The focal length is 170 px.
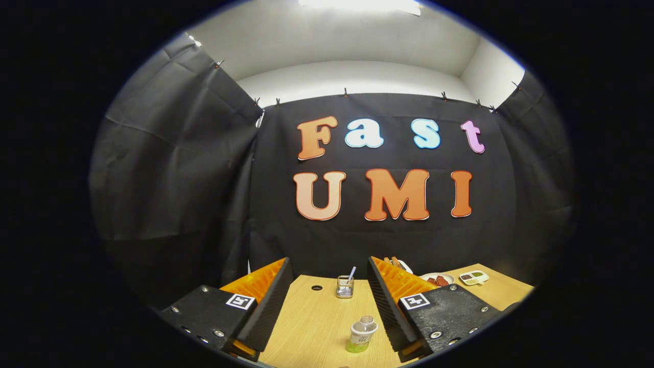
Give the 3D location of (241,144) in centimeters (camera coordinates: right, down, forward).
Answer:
(-56.1, -32.9, 90.9)

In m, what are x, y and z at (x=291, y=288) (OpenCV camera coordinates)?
(-0.189, 0.529, 0.647)

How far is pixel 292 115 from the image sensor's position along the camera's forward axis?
3.546 feet

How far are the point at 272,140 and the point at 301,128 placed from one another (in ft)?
0.711

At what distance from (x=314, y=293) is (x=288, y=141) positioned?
100.4 centimetres

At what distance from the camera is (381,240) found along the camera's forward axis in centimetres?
80.4

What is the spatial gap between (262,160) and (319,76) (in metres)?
1.295

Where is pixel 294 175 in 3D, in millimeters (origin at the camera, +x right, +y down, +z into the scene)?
(-215, -101, 956)

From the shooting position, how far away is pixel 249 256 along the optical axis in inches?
33.77

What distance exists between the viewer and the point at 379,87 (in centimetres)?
106.1

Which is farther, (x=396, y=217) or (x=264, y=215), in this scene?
(x=264, y=215)

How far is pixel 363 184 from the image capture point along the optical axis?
2.849ft

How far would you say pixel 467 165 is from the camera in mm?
781

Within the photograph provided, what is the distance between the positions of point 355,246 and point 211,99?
1.209 meters

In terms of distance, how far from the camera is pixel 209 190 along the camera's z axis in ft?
2.123

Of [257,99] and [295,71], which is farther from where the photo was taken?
[295,71]

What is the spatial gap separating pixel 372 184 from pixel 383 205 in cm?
13.8

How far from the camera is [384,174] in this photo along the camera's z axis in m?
0.855

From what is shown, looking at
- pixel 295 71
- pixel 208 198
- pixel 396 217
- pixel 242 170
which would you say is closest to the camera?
pixel 208 198

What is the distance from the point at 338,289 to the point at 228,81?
4.743ft

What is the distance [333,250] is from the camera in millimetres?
842

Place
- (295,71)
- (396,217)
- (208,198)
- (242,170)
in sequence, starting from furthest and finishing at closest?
(295,71) > (242,170) > (396,217) > (208,198)

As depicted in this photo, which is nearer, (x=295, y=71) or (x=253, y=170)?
(x=253, y=170)
